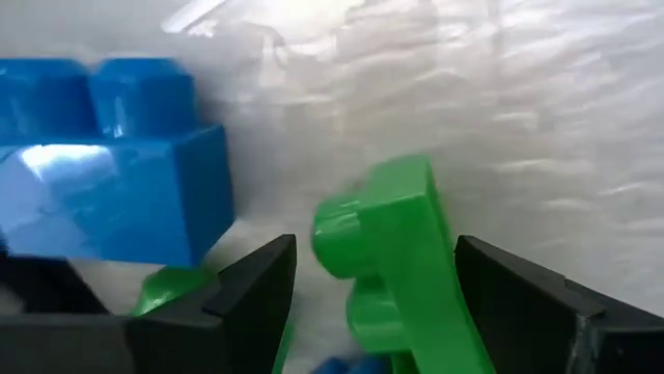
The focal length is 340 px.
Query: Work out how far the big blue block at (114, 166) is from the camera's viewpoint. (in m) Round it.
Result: The depth is 0.08 m.
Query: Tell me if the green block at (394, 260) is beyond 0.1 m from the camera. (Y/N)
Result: N
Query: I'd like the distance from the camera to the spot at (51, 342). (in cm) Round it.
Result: I'd estimate 4 cm.
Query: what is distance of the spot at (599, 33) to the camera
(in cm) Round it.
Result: The spot at (599, 33) sits about 9 cm away.
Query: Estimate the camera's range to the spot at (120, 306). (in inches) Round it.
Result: Its depth is about 6 in.
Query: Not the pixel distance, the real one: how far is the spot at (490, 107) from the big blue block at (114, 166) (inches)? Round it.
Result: Looks like 4 in.
